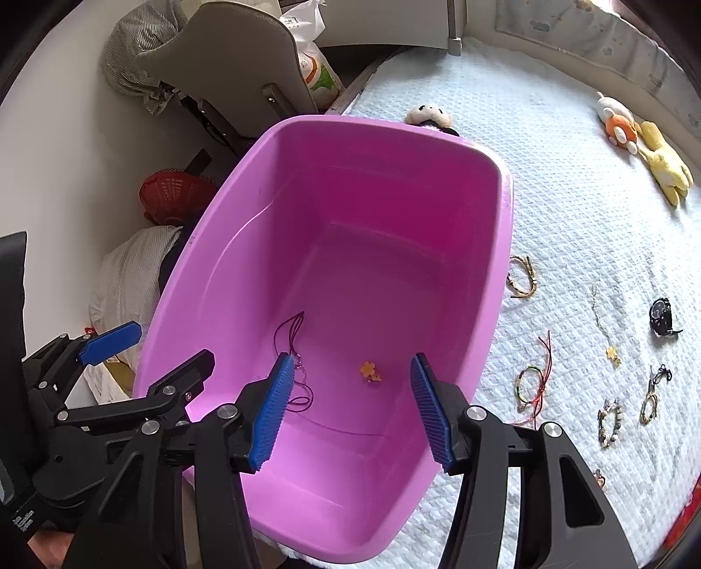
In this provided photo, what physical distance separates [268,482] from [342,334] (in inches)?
8.23

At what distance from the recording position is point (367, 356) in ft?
1.111

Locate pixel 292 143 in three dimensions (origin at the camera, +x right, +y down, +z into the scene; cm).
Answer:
(-6.5, -17.1, 25.6)

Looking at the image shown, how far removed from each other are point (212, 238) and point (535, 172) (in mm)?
519

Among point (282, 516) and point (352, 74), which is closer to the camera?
point (282, 516)

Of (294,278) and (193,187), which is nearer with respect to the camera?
(294,278)

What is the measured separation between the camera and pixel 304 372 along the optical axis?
346mm

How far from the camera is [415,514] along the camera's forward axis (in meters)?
0.263

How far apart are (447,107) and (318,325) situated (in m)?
0.527

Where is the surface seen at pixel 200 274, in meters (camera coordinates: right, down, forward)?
(-0.145, -0.023, 0.228)

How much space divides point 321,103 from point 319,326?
0.587m

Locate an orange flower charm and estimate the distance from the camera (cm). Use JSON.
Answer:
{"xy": [369, 370], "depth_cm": 32.9}

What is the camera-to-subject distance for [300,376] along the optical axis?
346 millimetres

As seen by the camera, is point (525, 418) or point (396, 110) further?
point (396, 110)

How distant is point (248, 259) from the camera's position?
0.286m

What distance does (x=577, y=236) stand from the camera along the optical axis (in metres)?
0.323

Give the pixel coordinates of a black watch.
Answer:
(662, 317)

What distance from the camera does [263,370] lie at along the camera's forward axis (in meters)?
0.357

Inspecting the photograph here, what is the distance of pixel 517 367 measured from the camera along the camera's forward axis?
0.980 ft

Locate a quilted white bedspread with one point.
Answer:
(592, 245)
